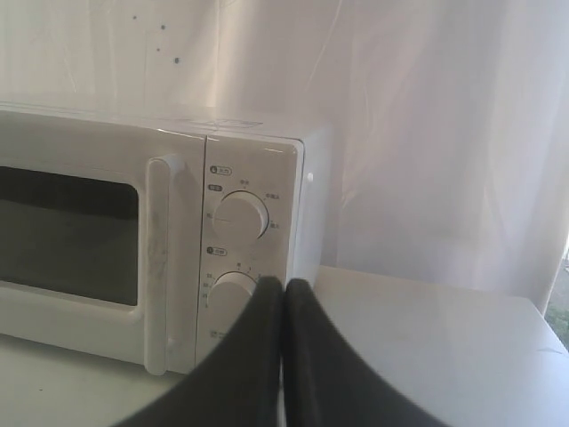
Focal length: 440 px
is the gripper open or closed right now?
looks closed
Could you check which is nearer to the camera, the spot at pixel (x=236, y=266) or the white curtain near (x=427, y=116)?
spot at pixel (x=236, y=266)
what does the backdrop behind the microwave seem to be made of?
it looks like a thin, slightly see-through fabric or plastic sheet.
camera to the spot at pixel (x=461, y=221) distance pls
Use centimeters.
74.9
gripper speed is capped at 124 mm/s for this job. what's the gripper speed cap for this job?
it's capped at 124 mm/s.
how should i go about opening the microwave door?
hook or grip the vertical handle and pull it gently outward so the microwave doesn't slide.
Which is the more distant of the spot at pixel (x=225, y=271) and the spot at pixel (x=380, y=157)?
spot at pixel (x=380, y=157)
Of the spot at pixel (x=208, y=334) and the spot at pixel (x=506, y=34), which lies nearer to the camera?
spot at pixel (x=208, y=334)
